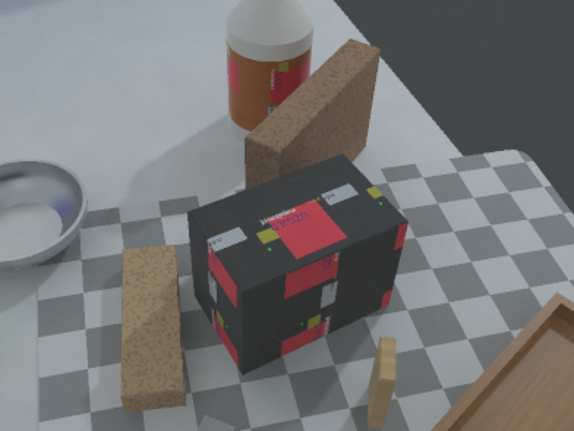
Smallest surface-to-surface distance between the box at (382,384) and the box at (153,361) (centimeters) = 10.5
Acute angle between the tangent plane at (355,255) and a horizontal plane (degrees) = 90
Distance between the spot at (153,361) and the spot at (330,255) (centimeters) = 12.1
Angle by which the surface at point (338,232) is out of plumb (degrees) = 90
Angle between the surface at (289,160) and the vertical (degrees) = 0
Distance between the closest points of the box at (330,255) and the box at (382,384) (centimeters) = 4.2
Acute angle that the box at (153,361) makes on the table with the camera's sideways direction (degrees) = 81
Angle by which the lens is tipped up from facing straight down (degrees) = 44
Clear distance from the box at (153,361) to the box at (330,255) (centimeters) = 1.0
